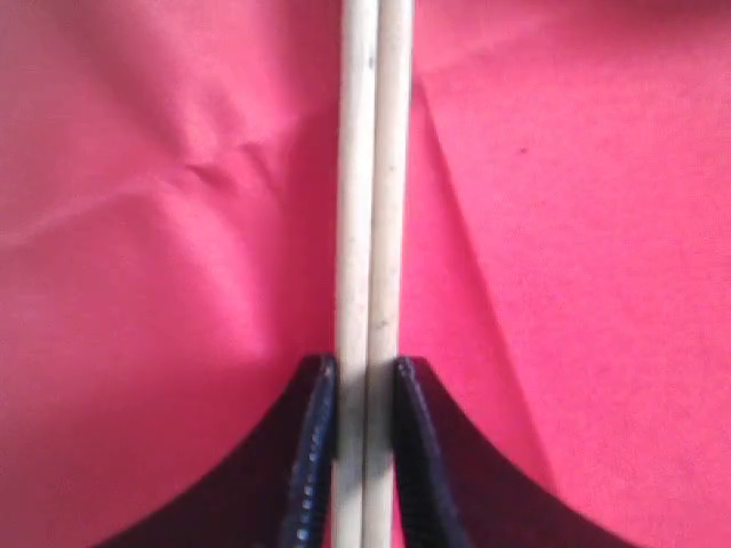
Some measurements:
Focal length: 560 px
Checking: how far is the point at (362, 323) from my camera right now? ~11.3cm.
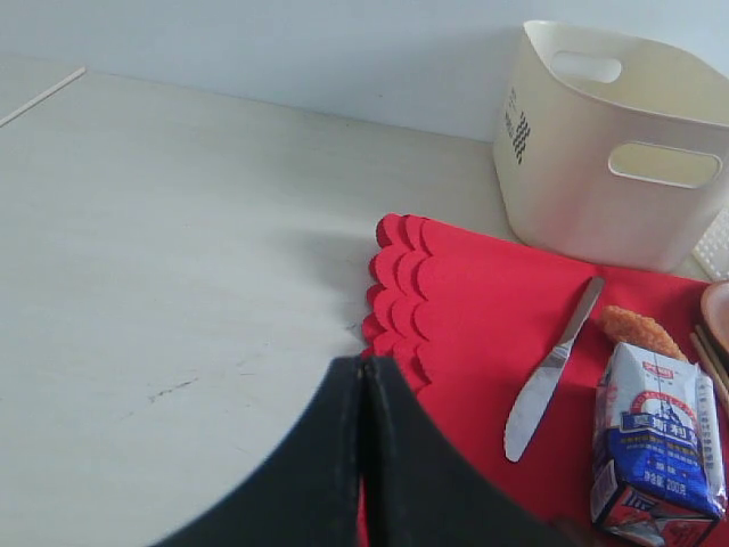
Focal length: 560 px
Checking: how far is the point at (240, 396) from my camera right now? ~33.2cm.
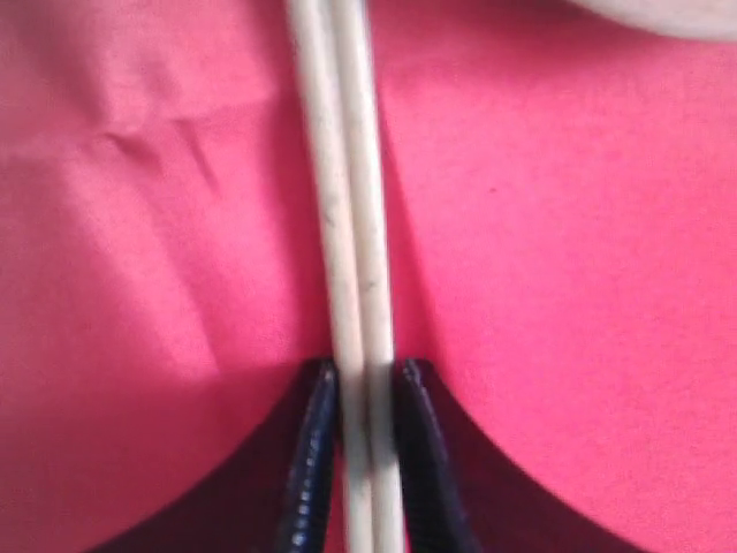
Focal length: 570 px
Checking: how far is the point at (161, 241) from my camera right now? ~11.3cm.
